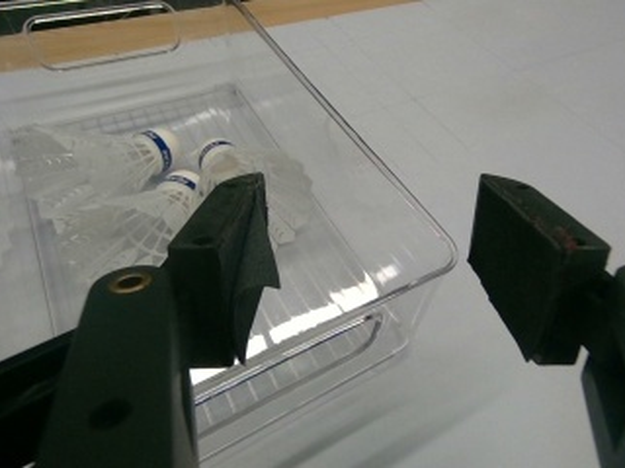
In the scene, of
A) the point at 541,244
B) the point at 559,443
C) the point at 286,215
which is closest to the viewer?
the point at 541,244

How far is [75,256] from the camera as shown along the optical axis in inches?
8.08

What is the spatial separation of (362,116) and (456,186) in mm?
95

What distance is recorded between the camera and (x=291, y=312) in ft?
0.72

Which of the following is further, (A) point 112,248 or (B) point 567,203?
(B) point 567,203

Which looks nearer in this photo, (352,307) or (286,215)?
(352,307)

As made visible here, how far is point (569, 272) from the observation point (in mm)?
74

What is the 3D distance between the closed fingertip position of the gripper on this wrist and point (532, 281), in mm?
41

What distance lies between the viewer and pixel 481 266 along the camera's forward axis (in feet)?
0.34

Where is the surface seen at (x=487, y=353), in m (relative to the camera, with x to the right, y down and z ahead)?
(0.090, 0.062, 0.209)

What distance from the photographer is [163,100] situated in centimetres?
33.0

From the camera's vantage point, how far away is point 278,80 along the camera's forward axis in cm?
25.6

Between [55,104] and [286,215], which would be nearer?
[286,215]

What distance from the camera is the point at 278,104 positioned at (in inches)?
11.04

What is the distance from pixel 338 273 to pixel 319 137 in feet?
0.25

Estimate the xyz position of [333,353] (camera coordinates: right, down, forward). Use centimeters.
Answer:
(1.0, 5.8, 20.6)

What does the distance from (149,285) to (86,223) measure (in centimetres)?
14.4

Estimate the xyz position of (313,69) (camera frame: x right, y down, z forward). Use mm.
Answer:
(2, -143, 369)

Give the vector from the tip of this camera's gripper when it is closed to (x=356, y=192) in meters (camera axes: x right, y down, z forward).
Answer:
(0.009, -0.017, 0.112)

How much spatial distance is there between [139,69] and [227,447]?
0.30 meters

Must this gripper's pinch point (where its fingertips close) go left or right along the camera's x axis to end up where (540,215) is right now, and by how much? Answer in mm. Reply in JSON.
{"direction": "right", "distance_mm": 34}

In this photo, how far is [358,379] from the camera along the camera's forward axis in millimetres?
201

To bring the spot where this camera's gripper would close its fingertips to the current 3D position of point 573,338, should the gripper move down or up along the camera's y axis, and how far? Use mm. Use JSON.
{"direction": "down", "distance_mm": 25}

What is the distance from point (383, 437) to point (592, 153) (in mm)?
276

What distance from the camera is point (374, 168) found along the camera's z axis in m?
0.19

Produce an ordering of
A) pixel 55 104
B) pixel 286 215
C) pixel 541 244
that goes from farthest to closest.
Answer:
pixel 55 104 > pixel 286 215 > pixel 541 244

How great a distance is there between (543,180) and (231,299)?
0.28 meters
